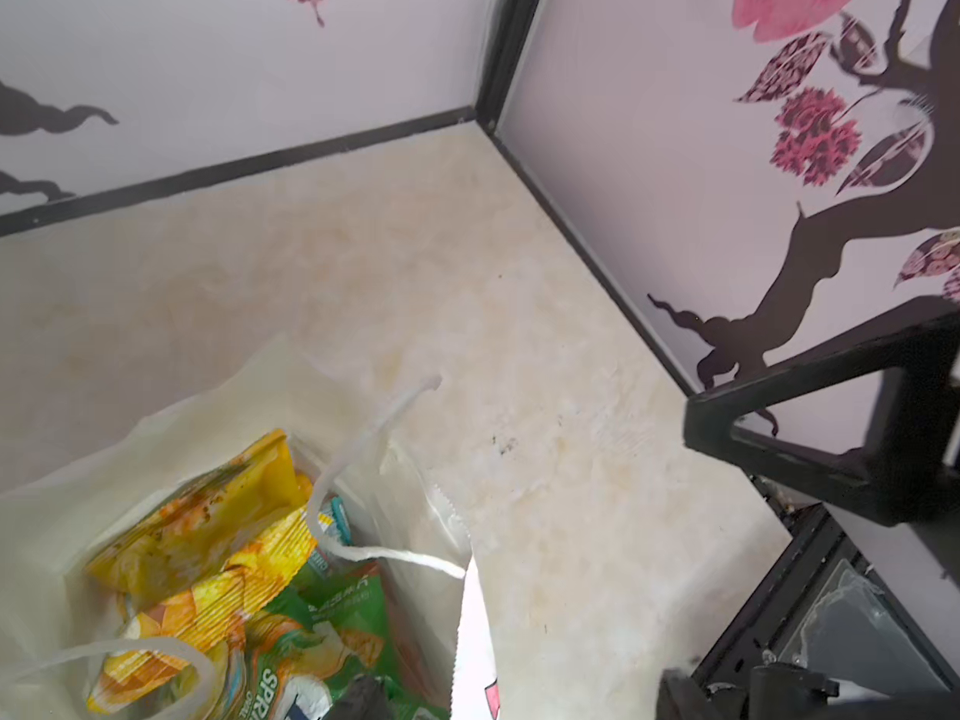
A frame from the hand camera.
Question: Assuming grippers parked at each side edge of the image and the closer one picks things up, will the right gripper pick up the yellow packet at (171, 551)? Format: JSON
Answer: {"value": "no"}

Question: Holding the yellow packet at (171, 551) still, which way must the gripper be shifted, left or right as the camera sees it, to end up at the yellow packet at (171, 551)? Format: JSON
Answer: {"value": "left"}

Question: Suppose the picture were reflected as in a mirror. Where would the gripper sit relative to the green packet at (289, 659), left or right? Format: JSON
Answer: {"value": "left"}

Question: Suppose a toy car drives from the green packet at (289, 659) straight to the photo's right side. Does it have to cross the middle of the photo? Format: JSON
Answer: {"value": "yes"}

